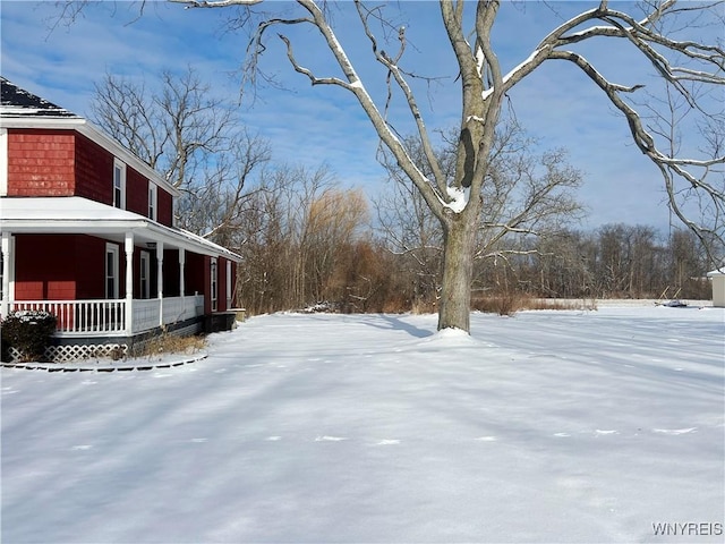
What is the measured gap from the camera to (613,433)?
4.98 meters

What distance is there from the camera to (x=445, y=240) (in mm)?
12109

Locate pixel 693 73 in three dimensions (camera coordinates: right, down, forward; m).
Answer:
(7.16, -4.30, 11.34)

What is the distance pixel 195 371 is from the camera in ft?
30.9

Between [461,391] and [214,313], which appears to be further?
[214,313]

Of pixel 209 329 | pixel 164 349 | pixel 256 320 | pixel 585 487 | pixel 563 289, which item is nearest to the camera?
pixel 585 487

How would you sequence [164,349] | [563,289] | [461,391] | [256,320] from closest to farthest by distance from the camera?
1. [461,391]
2. [164,349]
3. [256,320]
4. [563,289]

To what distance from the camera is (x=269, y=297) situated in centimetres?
3198

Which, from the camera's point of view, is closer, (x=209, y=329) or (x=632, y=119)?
(x=632, y=119)

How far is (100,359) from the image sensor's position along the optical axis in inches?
420

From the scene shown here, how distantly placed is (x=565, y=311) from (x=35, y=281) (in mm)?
26670

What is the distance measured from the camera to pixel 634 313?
28.7 m

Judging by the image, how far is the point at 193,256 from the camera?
19.7m

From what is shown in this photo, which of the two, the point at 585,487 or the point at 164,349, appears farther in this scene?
the point at 164,349

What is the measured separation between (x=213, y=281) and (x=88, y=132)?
29.6ft

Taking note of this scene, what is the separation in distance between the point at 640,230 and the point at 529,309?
4884 centimetres

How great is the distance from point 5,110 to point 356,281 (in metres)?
21.0

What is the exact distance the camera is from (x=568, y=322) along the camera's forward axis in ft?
69.4

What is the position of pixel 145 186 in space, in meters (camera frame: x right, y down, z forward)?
(-7.46, -2.94, 18.05)

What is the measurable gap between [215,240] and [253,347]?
833 inches

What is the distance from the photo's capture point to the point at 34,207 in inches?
452

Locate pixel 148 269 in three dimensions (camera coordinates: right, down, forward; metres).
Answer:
(-7.30, -0.10, 17.94)

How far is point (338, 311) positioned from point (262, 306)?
458cm
